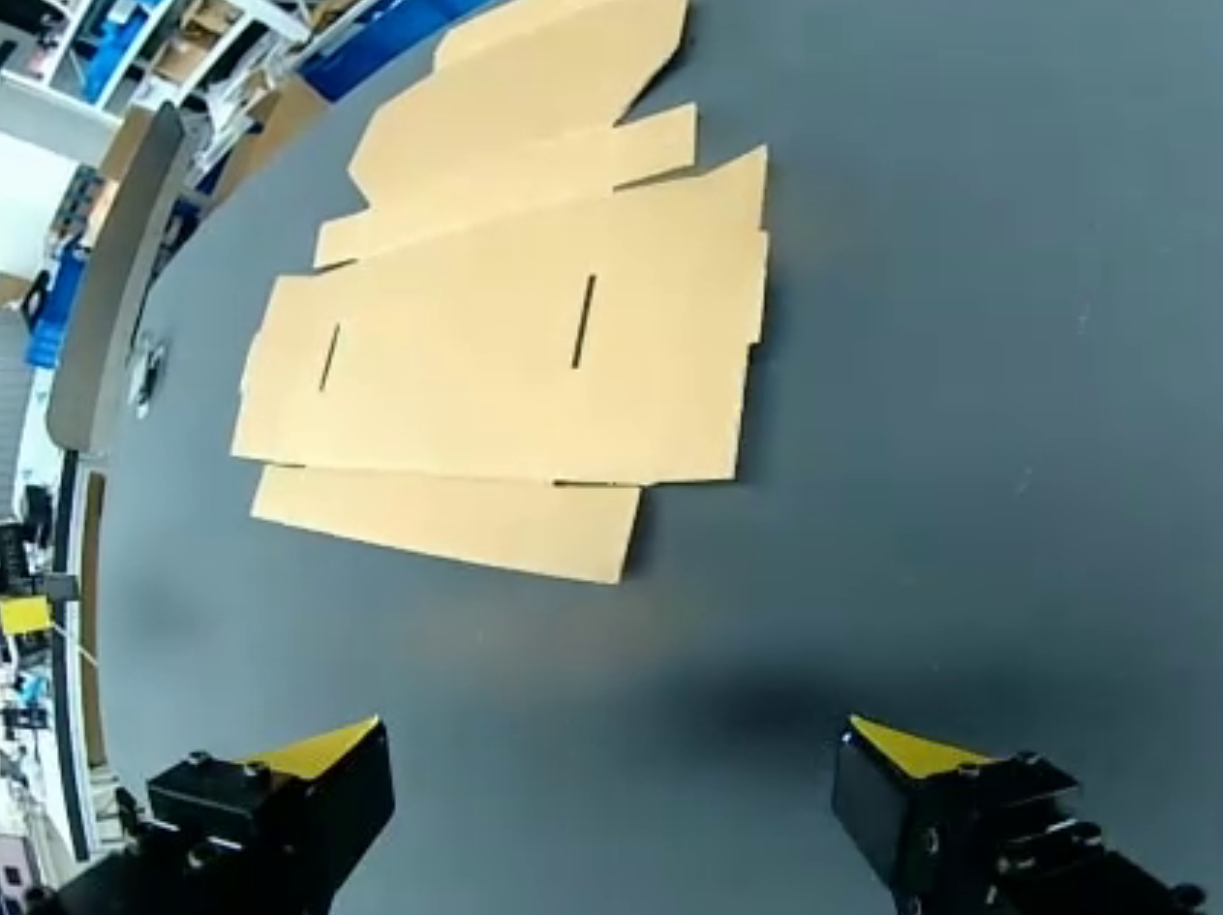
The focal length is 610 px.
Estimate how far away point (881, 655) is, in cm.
18.0
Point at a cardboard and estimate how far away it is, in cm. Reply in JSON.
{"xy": [565, 533], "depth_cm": 24.0}
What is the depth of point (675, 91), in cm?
25.3
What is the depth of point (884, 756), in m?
0.09
